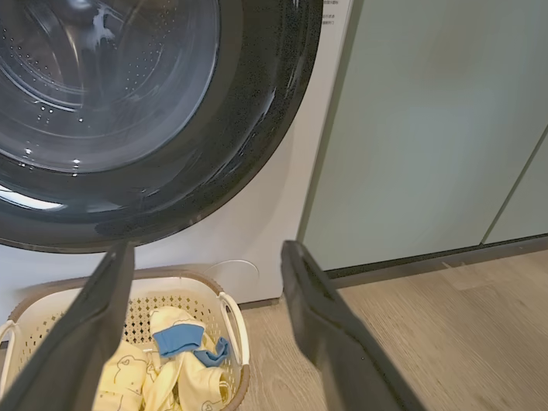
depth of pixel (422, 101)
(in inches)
21.9 in.
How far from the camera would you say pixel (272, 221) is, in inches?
23.1 in.
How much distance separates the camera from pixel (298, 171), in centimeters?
54.6 cm.
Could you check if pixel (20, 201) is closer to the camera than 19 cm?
No.
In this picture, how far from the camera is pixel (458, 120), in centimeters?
60.4 cm.
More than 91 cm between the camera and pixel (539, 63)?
No.
